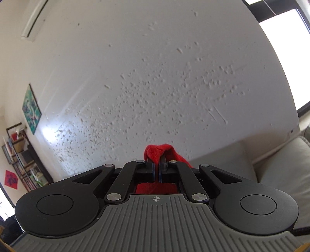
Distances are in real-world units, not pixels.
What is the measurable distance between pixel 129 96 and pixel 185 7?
0.503 m

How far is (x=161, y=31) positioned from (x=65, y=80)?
2.130 feet

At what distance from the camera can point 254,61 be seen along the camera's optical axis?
0.480 m

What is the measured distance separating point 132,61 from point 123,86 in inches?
5.05

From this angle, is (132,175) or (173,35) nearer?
(132,175)

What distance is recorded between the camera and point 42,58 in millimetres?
754

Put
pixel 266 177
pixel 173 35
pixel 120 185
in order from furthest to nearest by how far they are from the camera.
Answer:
pixel 173 35 → pixel 266 177 → pixel 120 185

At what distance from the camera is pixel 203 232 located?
3.8 centimetres

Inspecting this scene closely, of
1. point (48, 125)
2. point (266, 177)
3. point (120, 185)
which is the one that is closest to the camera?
point (120, 185)

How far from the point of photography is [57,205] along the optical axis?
0.145ft

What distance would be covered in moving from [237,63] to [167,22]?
0.351 m

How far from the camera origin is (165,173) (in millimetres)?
96

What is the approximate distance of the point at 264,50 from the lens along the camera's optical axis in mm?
444

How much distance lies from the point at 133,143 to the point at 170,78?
40.3 cm

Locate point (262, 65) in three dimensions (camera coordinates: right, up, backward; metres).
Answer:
(0.452, 0.255, -0.473)

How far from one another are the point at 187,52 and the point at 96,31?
48.4 centimetres

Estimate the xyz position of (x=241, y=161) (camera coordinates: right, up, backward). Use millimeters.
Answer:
(349, -159, -521)

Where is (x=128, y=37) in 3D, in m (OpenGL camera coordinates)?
(-0.142, 0.403, -0.585)

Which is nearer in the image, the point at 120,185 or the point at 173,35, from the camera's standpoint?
the point at 120,185

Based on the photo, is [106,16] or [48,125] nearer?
[106,16]

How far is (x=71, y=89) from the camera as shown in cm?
75.7

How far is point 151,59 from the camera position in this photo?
59.9 centimetres

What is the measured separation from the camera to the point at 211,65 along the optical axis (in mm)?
546
